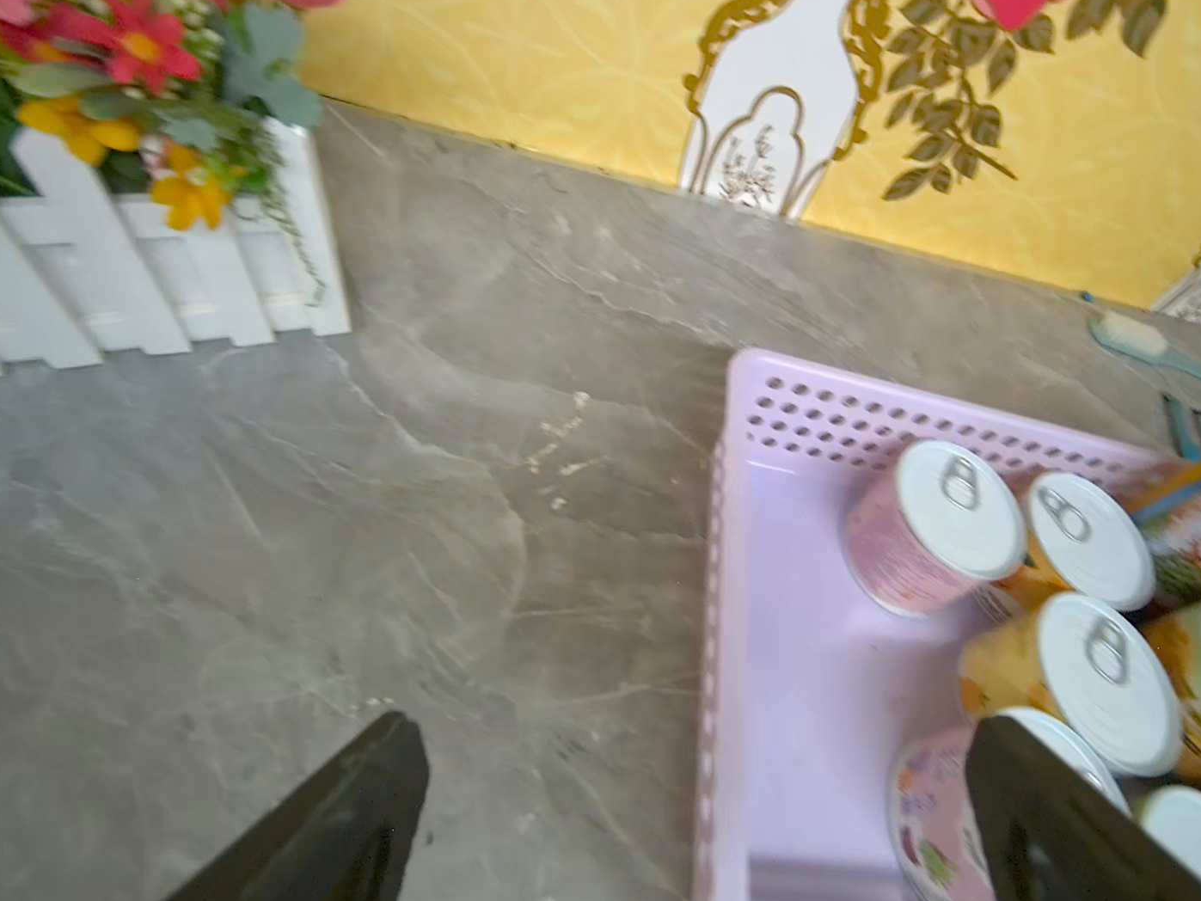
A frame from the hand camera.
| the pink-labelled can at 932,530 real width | 9.4 centimetres. |
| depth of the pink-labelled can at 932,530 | 29.1 centimetres. |
